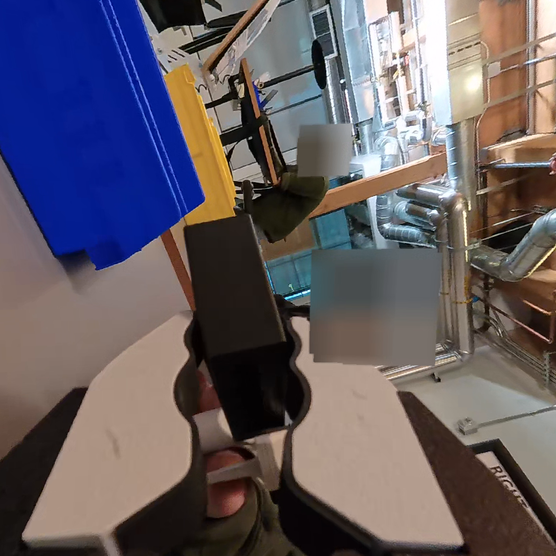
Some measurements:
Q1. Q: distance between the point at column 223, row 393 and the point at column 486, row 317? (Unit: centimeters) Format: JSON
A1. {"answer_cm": 477.6}

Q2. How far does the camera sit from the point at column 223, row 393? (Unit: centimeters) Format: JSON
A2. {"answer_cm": 12.0}

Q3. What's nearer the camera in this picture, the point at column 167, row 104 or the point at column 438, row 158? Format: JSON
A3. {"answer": "point at column 167, row 104"}

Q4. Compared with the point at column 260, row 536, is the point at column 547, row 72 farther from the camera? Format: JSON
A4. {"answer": true}

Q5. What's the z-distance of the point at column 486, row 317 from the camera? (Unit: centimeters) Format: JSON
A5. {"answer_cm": 434.5}

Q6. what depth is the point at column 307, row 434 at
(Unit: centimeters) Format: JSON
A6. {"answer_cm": 7.7}

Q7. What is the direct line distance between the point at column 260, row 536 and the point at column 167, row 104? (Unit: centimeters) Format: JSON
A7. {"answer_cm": 43.9}

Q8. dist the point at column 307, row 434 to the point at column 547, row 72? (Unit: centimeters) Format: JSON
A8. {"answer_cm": 457.1}

